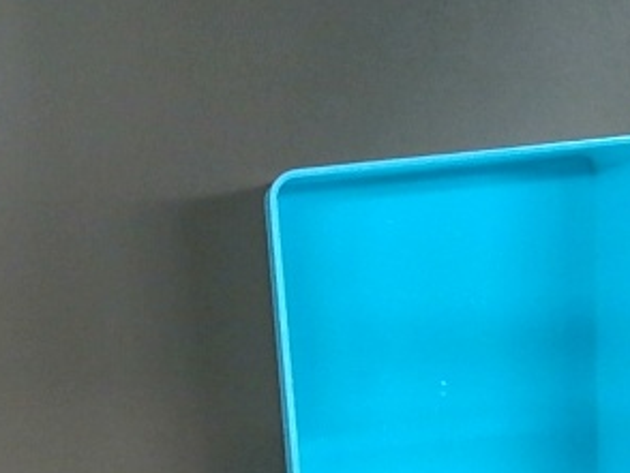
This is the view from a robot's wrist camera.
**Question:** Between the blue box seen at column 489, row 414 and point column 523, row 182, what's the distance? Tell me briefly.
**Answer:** My estimate is 155 millimetres.

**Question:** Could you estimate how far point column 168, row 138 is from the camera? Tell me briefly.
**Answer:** Roughly 520 millimetres from the viewpoint.

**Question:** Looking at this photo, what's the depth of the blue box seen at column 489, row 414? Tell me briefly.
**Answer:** Roughly 576 millimetres from the viewpoint.

